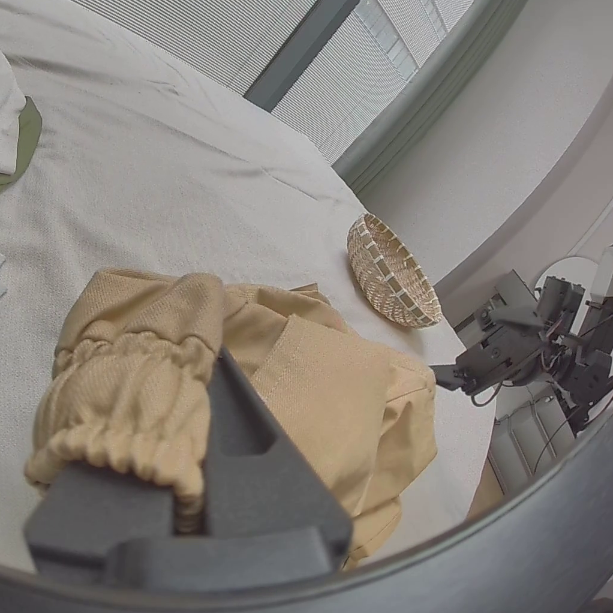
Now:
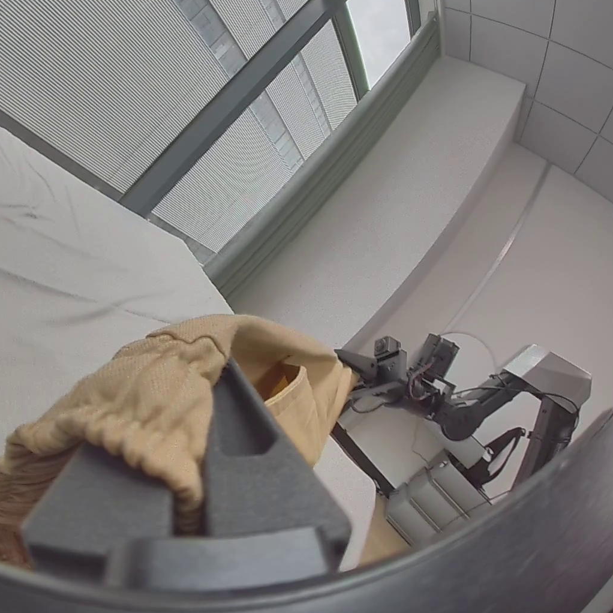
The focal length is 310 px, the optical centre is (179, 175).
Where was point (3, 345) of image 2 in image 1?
[175, 182]
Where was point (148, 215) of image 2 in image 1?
[271, 112]
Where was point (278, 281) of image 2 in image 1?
[404, 184]
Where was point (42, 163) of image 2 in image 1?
[169, 57]
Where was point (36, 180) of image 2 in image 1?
[168, 68]
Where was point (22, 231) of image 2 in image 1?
[169, 101]
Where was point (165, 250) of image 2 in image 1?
[294, 141]
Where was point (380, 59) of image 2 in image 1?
out of view
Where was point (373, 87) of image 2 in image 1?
out of view
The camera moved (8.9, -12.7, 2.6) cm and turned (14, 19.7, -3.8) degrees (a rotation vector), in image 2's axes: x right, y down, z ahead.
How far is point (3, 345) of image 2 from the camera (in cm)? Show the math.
Same point in image 1: (175, 182)
Lens distortion: too large to triangulate
Estimated depth ≈ 35.4 cm
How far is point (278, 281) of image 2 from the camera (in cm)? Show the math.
Same point in image 1: (404, 184)
Lens distortion: too large to triangulate
Estimated depth ≈ 199.9 cm
